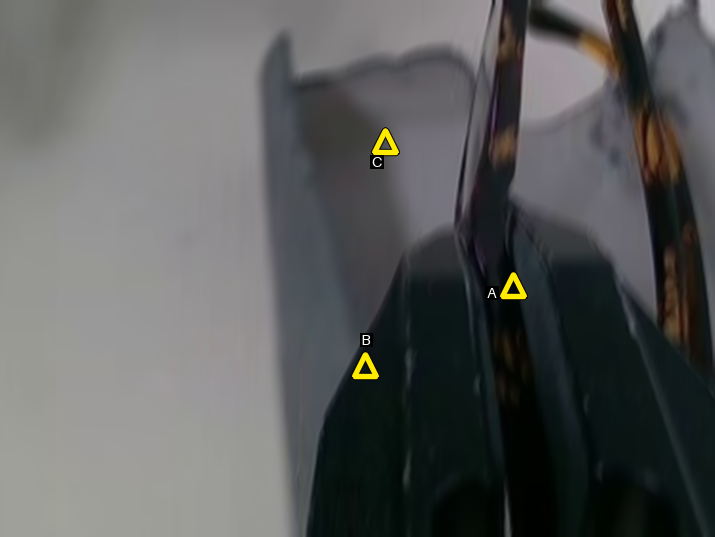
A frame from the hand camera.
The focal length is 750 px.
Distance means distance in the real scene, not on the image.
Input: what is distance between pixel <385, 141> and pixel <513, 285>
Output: I'd say 4.7 inches.
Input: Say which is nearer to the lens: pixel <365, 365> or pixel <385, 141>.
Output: Pixel <365, 365>, it seems.
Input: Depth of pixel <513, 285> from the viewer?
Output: 3.1 inches, roughly.
